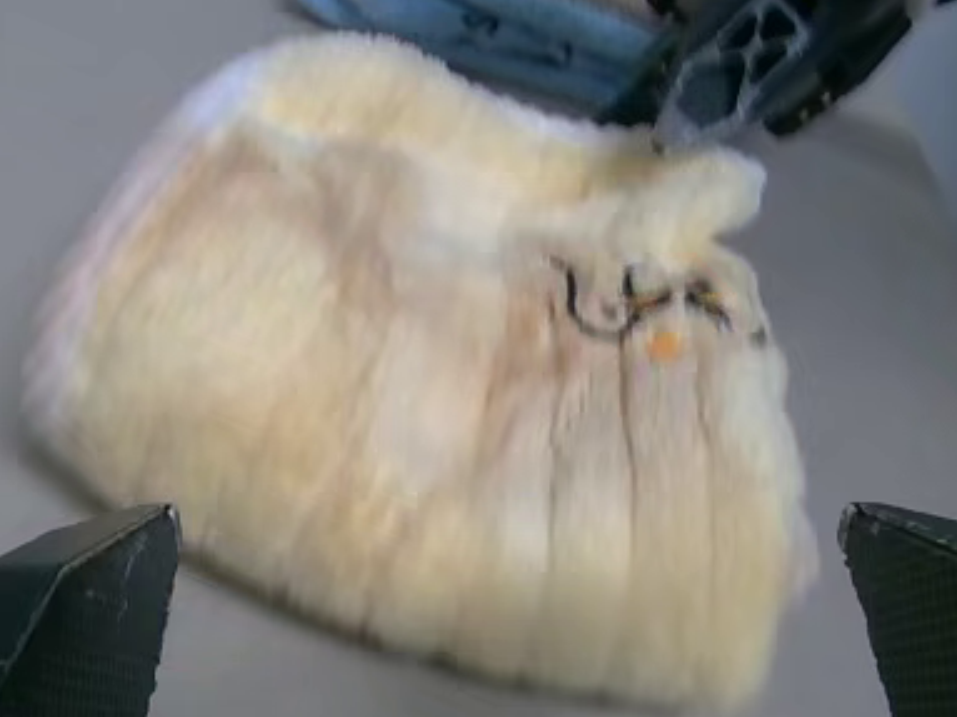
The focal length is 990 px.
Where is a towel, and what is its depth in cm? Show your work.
Pixel: (436, 358)
Opposite edges: (80, 242), (801, 480)
Span in pixels = √((801 - 80)² + (480 - 242)²) = 759 px
Physical span ≈ 12.7 cm
Depth = focal length × physical span / span in pixels = 990 × 12.7 / 759 = 16.6 cm
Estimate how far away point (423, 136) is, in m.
0.22
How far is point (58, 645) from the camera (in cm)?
7.2
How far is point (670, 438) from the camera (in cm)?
16.6
